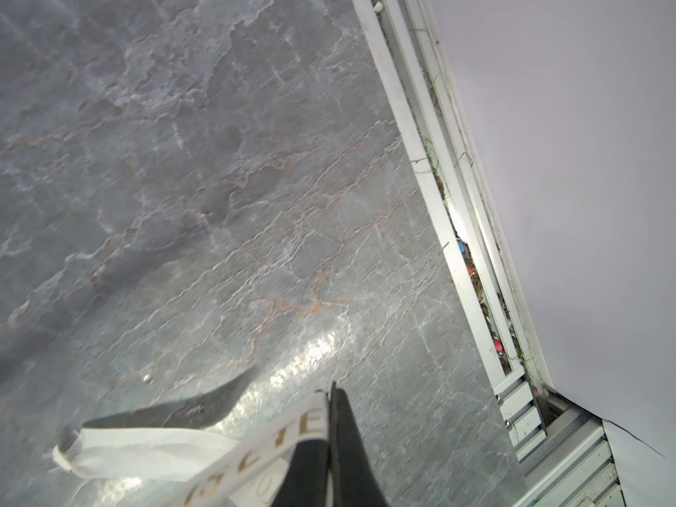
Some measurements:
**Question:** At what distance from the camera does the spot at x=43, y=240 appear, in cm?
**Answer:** The depth of the spot at x=43, y=240 is 13.2 centimetres.

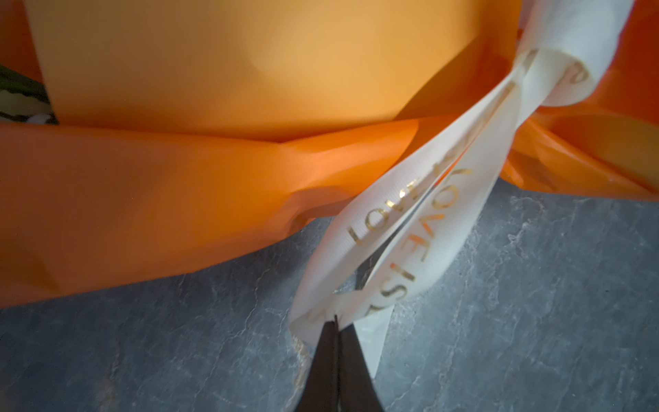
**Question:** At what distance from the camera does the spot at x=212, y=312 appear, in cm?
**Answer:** The depth of the spot at x=212, y=312 is 14.3 centimetres.

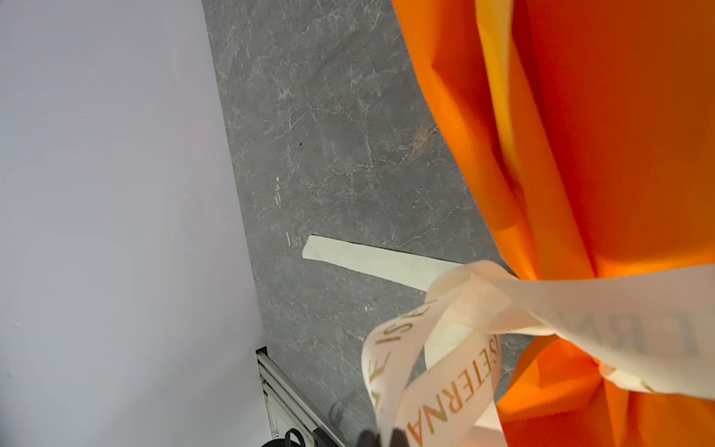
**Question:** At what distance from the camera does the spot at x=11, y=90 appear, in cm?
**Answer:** The depth of the spot at x=11, y=90 is 50.9 centimetres.

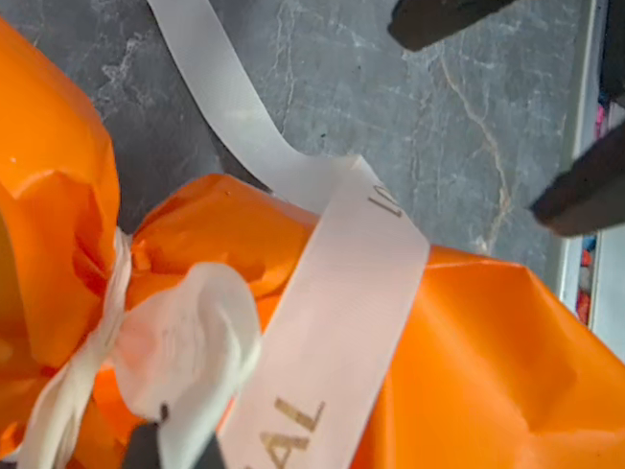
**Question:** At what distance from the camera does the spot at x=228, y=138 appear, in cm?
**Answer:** The depth of the spot at x=228, y=138 is 23.9 centimetres.

